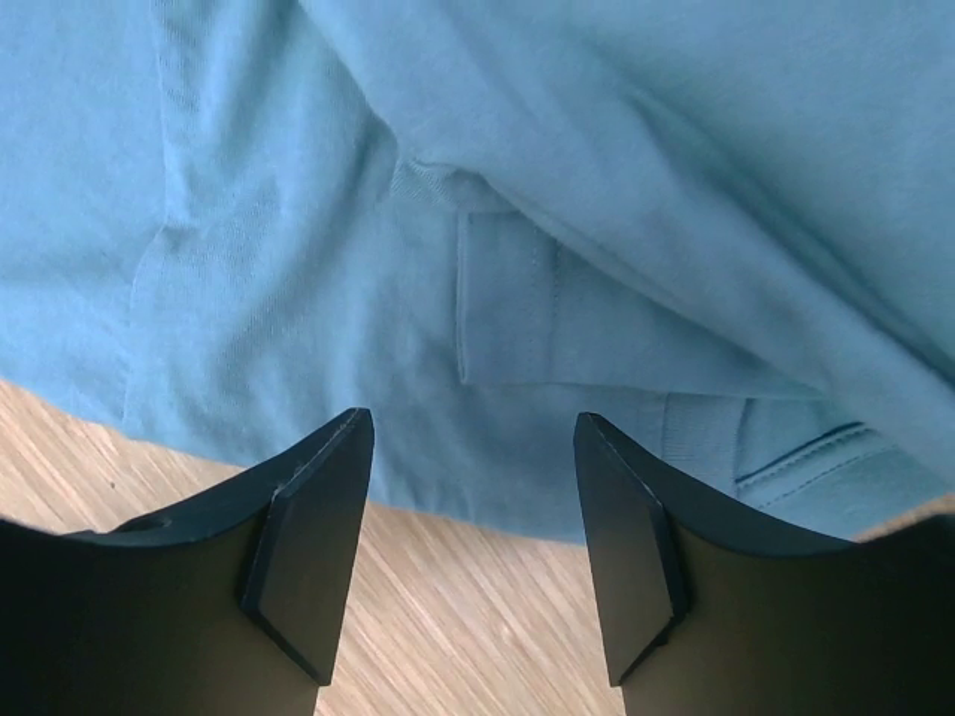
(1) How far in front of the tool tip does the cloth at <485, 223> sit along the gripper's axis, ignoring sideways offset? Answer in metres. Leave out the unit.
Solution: 0.05
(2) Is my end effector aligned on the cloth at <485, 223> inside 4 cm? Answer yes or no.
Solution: Yes
